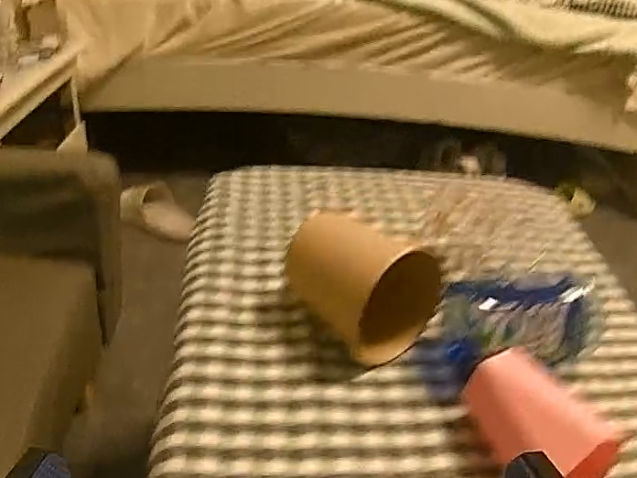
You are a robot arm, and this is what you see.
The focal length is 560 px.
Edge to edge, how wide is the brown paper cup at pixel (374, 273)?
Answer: approx. 2.8 inches
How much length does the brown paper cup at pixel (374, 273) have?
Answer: approx. 4.5 inches
